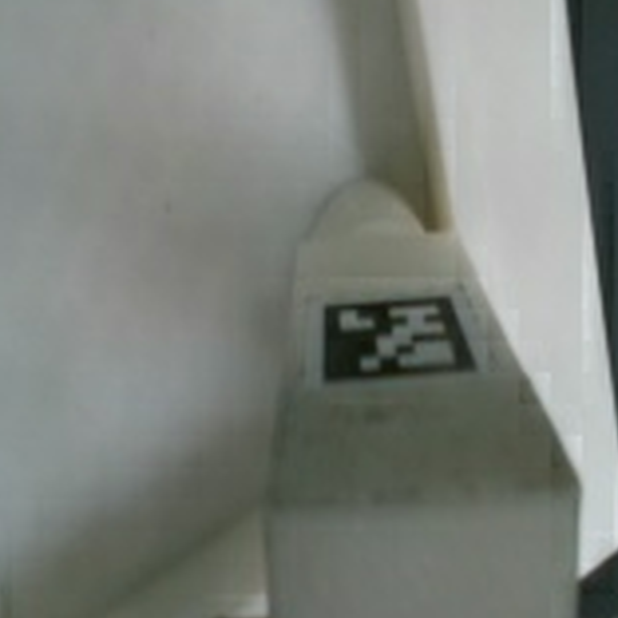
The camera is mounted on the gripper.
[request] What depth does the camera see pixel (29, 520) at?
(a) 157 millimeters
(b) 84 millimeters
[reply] (a)
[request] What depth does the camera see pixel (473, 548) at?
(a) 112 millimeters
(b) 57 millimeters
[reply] (b)
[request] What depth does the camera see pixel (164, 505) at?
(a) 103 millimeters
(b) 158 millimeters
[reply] (b)
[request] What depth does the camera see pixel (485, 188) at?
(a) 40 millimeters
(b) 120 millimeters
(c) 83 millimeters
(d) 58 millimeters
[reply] (b)
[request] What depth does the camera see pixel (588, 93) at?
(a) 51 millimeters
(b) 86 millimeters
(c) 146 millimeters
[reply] (c)
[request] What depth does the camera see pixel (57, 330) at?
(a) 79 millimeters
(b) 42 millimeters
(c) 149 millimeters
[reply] (c)
